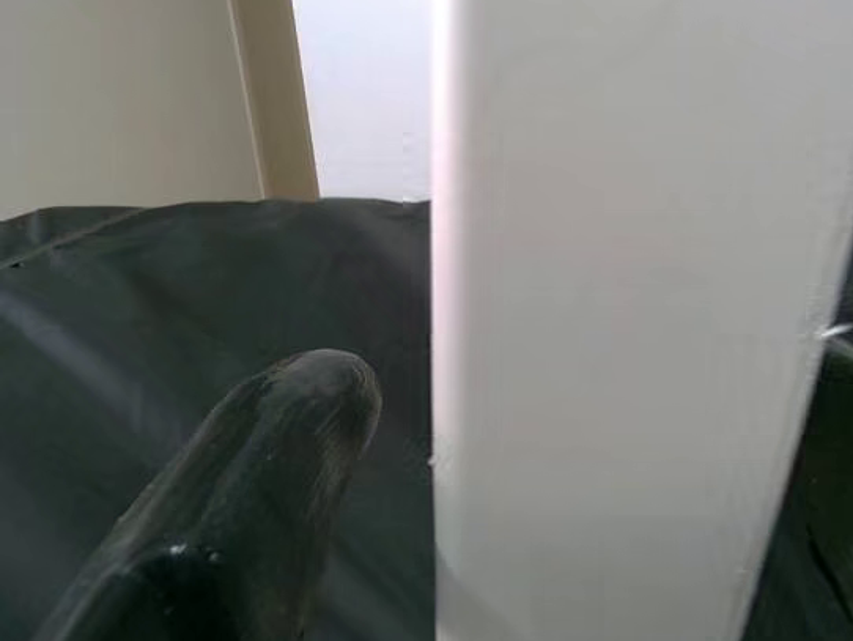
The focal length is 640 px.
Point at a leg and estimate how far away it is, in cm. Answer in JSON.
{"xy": [628, 326], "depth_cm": 6.6}
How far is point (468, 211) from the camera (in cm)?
6.3
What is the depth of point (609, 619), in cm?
8.2
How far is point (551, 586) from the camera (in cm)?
8.0
